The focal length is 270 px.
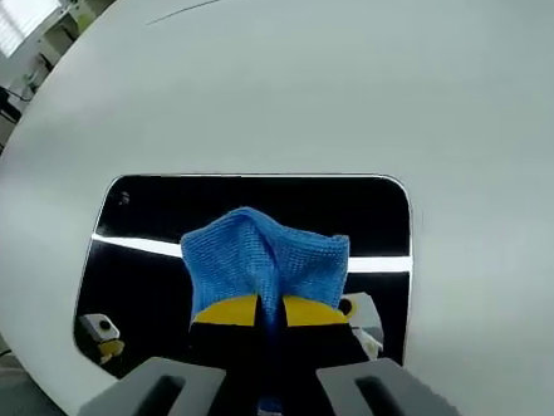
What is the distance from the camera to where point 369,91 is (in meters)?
0.181

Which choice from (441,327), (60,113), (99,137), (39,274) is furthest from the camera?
(60,113)

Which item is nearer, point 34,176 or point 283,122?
point 283,122

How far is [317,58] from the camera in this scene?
0.208 metres

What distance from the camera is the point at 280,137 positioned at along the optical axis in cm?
18.2

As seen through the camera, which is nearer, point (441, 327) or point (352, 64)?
point (441, 327)

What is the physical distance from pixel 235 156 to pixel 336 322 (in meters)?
0.133

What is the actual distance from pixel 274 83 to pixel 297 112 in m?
0.042

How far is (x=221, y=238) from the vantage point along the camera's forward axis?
11.9 cm

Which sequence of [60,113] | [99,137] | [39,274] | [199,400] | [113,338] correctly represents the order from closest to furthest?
[199,400] < [113,338] < [39,274] < [99,137] < [60,113]

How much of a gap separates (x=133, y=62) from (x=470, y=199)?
428 millimetres

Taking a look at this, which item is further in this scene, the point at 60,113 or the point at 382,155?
the point at 60,113

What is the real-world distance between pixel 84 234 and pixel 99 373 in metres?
0.126

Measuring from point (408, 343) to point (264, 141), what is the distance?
159 millimetres

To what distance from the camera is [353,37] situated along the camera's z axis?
0.695ft

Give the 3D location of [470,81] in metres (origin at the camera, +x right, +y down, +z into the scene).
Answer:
(0.170, -0.101, 0.162)

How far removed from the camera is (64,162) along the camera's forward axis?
0.821 feet

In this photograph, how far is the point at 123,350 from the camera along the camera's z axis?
14.0 centimetres

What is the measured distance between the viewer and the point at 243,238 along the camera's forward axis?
0.116 m

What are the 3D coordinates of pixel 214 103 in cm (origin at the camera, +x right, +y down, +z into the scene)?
(-5.5, -9.2, 21.5)

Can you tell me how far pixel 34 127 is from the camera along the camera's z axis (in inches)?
13.73

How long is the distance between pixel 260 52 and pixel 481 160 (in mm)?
221

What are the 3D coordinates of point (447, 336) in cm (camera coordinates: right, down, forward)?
(9.2, 7.1, 10.8)
